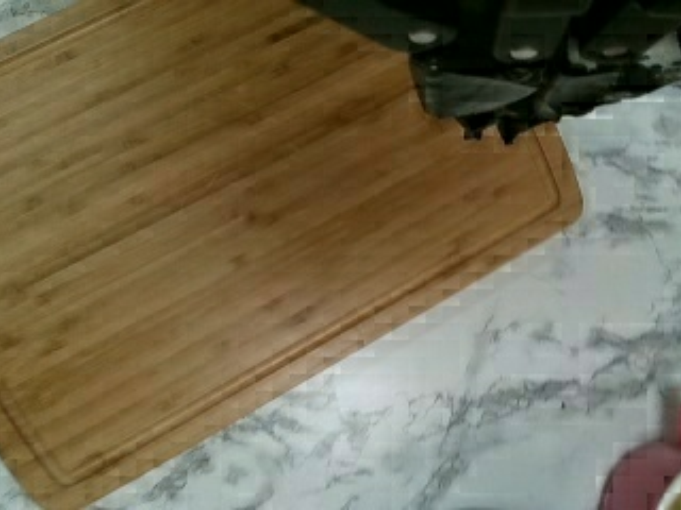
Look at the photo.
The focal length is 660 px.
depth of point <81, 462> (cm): 41.9
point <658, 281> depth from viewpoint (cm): 45.5
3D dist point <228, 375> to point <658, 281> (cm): 30.3
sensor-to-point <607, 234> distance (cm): 45.7
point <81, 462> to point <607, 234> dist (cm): 37.9
